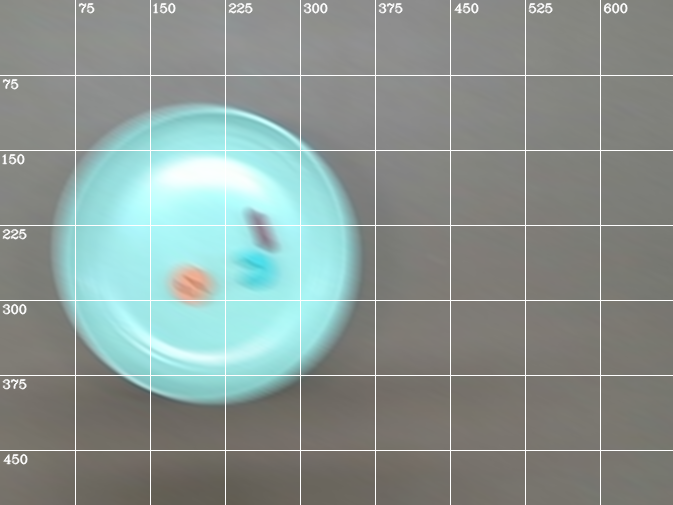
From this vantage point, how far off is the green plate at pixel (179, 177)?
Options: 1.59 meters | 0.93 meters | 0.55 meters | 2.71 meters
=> 0.55 meters
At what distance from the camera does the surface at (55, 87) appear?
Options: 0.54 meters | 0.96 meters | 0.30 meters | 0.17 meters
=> 0.54 meters
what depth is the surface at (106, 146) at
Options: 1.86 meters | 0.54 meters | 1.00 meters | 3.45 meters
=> 0.54 meters
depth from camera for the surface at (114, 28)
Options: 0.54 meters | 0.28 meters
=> 0.54 meters
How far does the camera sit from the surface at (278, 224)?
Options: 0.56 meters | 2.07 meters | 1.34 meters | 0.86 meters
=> 0.56 meters
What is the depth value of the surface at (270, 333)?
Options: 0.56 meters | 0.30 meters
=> 0.56 meters
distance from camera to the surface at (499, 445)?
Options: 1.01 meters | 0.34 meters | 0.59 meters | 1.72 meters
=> 0.59 meters
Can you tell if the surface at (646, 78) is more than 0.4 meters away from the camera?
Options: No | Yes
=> Yes
